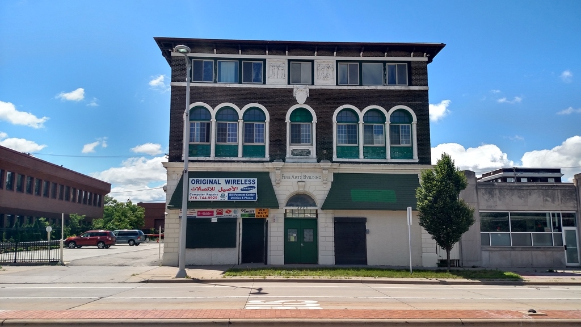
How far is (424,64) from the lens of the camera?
82.1 ft

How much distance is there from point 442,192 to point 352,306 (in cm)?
1115

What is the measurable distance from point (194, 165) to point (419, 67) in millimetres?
13652

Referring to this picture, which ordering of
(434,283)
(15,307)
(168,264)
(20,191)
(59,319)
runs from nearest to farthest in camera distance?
(59,319) → (15,307) → (434,283) → (168,264) → (20,191)

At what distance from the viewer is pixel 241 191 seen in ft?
74.4

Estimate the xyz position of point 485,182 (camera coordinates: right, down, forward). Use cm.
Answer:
(1081, 105, 2448)

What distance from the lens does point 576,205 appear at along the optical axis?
80.5 feet

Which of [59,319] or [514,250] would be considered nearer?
[59,319]

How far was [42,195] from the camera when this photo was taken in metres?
48.5

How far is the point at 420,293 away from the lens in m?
14.3

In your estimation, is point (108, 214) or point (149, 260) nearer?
point (149, 260)

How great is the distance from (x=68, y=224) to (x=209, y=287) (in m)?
42.5

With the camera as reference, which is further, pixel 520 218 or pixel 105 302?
pixel 520 218

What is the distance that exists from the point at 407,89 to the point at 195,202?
13160mm

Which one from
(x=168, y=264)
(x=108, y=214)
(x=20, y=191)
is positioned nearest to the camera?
(x=168, y=264)

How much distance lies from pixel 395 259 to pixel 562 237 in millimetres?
9531

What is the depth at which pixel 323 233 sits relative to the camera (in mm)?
23062

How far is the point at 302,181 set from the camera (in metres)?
23.2

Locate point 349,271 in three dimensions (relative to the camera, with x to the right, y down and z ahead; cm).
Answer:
(259, 473, 1931)

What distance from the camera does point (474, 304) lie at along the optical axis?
1177 centimetres

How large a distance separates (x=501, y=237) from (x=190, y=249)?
1671 centimetres

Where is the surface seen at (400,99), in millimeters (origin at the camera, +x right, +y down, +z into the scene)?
(6186, -3578, 24734)

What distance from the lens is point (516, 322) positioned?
859cm
